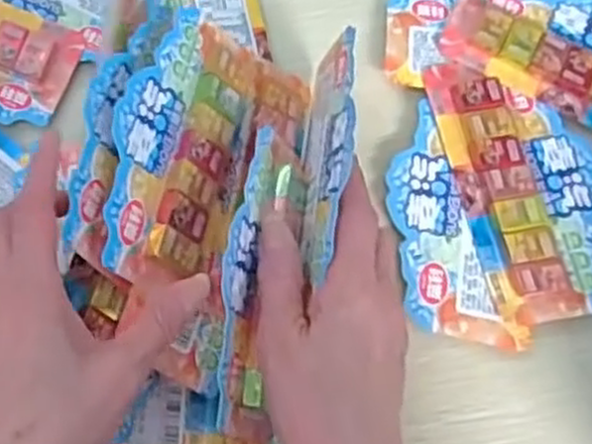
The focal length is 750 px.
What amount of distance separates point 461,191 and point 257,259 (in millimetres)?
134

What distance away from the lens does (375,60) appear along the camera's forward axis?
454 mm

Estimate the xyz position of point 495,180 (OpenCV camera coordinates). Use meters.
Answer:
(0.102, -0.024, 0.438)

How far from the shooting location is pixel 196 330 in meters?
0.370

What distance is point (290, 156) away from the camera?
0.404 meters

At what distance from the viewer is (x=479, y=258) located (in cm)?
43.5

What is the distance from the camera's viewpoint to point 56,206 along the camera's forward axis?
1.037ft

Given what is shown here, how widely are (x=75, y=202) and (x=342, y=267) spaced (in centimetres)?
12.3

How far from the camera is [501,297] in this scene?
1.417 ft

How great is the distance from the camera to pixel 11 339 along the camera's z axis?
279 millimetres

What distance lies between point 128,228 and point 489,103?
0.221 m

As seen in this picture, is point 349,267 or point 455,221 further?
point 455,221

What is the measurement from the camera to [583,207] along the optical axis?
452mm

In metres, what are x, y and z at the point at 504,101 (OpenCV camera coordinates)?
(0.112, -0.069, 0.451)

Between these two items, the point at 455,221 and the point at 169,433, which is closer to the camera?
the point at 169,433

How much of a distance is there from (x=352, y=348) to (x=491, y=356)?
4.64 inches

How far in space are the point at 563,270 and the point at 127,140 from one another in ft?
0.789

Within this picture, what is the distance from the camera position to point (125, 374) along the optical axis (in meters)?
0.291

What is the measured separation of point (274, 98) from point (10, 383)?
21.0 cm

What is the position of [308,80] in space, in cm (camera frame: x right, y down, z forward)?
(0.6, -8.3, 44.6)
